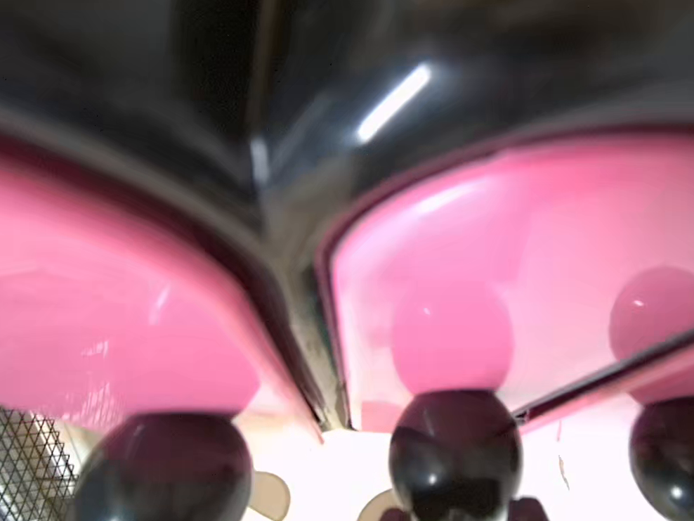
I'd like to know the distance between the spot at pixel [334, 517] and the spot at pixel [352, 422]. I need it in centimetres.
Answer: 45.0cm
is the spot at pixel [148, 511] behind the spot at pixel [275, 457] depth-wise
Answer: nope
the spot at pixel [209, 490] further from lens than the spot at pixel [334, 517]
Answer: nope
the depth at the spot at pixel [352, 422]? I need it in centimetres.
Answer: 11.7cm
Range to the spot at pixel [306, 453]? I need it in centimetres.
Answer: 45.7cm
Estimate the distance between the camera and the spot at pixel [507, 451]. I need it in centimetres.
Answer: 8.7cm
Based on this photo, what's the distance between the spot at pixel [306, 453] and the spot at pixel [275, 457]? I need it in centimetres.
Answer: 3.0cm
